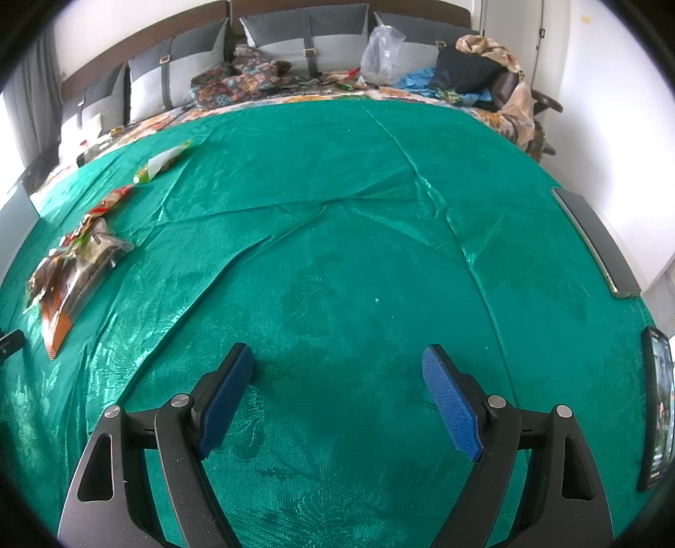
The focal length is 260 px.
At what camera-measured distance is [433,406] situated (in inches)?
4.01

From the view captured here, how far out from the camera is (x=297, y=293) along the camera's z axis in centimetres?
14.1

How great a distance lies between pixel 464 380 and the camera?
8.0 cm

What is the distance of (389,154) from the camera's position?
245 millimetres

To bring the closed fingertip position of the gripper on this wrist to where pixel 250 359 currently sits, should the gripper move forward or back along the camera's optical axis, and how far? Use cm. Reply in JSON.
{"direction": "back", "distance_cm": 1.9}

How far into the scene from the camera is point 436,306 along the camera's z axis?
0.441ft

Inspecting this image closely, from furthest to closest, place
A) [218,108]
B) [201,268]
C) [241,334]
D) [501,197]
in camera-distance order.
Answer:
[218,108]
[501,197]
[201,268]
[241,334]

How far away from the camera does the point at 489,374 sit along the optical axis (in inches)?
4.27

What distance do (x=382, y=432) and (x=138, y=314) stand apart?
0.514 feet

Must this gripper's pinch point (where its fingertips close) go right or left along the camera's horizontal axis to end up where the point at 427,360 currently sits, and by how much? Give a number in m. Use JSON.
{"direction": "right", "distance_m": 0.041}

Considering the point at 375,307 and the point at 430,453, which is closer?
the point at 430,453

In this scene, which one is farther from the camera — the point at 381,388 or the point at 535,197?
the point at 535,197

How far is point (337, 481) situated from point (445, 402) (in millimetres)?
55

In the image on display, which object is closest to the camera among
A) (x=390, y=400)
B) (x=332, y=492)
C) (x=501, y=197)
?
(x=332, y=492)

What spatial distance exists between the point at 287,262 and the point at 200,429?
110 millimetres

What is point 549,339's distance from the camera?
0.116 meters

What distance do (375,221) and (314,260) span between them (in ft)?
0.180

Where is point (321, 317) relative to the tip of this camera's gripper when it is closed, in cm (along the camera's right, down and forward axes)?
(-0.7, -1.7, 0.2)

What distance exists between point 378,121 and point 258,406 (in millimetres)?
370

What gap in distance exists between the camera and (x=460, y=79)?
0.738 meters

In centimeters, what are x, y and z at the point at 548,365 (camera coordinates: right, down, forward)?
(12.5, 5.1, 10.6)

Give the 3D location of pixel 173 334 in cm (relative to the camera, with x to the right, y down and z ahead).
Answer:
(-9.0, 3.2, 12.4)

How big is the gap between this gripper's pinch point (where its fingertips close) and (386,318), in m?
0.030

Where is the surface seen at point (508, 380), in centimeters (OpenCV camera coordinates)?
(9.1, 5.3, 10.5)

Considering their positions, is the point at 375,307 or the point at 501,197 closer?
the point at 375,307

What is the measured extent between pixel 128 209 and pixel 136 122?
1222 mm

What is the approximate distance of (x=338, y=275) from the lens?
148 millimetres
